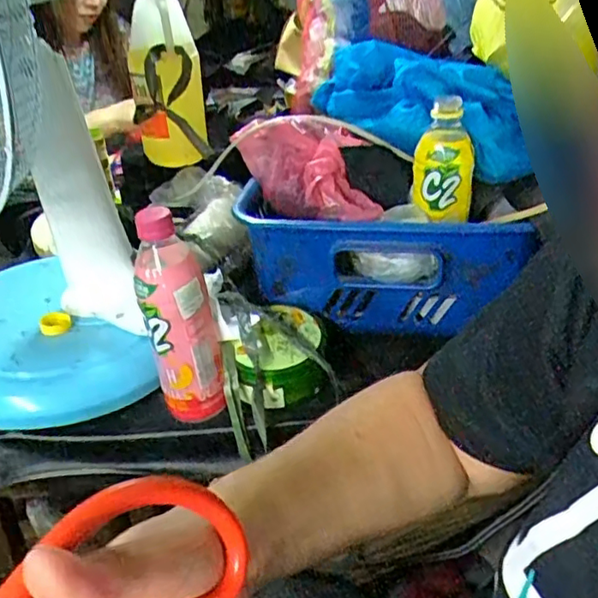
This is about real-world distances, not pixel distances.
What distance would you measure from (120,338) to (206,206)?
20.2 centimetres

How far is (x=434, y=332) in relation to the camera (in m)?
0.623

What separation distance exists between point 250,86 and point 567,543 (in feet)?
5.025

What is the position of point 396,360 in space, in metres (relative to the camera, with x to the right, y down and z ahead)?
(0.101, 0.064, 0.630)

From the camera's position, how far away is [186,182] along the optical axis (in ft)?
2.590

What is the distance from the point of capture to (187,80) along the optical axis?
0.766 metres

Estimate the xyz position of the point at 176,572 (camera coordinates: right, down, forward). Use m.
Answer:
(-0.042, 0.095, 0.210)

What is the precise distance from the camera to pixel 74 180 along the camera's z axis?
0.588 meters

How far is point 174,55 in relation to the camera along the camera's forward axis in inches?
29.82

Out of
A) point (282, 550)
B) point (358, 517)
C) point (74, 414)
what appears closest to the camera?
point (282, 550)

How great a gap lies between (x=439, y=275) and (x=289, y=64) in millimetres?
638

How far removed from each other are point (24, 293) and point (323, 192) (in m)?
0.374

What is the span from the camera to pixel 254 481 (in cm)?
28.6

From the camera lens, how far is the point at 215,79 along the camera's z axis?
55.66 inches

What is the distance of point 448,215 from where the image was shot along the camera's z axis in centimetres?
60.9

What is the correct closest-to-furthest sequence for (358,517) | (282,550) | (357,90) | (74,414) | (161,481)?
1. (161,481)
2. (282,550)
3. (358,517)
4. (74,414)
5. (357,90)

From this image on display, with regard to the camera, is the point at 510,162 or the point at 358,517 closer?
the point at 358,517

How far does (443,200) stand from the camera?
603 millimetres

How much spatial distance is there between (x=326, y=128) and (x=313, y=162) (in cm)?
6.4

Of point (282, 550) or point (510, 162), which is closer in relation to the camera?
point (282, 550)

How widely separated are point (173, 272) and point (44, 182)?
150 mm

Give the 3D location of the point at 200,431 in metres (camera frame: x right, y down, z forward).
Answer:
(-0.095, 0.128, 0.584)

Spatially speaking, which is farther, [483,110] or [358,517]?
[483,110]
